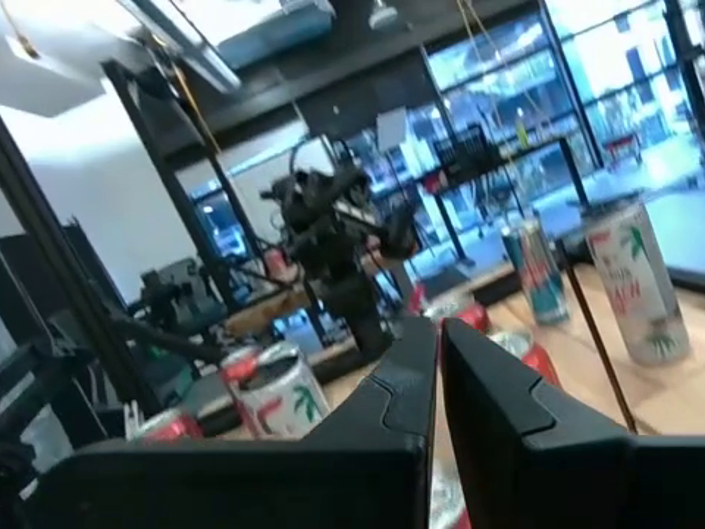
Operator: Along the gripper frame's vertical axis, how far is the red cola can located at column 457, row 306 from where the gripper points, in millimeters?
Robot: The up/down offset of the red cola can located at column 457, row 306 from the tool axis, in gripper coordinates, is 144 millimeters down.
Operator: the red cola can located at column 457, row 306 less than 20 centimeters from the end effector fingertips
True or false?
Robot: false
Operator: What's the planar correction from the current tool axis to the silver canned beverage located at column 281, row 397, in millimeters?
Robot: Shift 106 millimeters to the left and 175 millimeters down.
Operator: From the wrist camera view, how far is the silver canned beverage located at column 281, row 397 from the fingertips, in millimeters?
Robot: About 297 millimeters straight-line.
